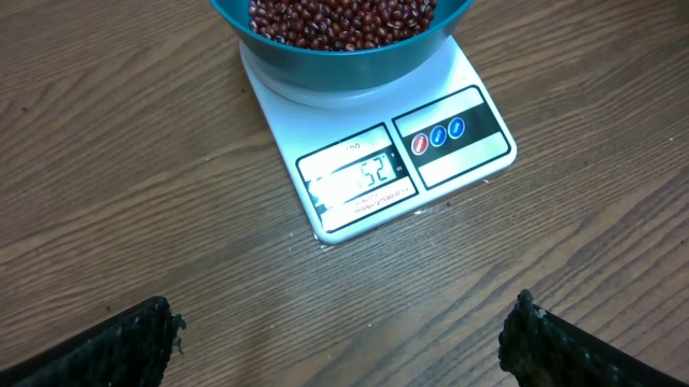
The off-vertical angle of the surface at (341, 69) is 15 deg.
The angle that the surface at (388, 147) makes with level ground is 7 deg.
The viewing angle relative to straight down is 17 deg.
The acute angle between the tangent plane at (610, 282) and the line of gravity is 90 deg.
